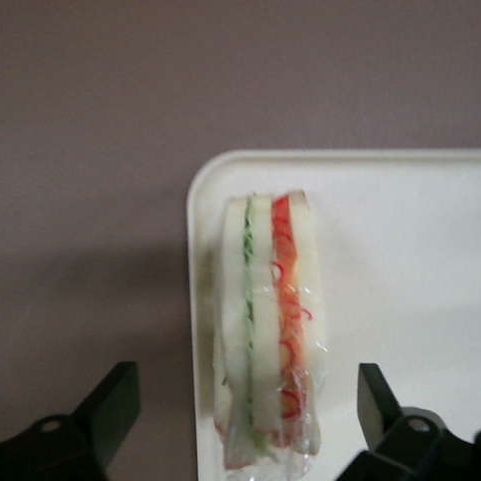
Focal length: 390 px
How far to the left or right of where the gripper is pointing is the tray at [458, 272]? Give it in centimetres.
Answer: It's 13 cm to the right.
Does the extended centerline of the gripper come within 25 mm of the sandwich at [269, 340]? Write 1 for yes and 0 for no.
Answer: 1
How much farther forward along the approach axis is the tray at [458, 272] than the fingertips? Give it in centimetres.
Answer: Something like 10 cm.
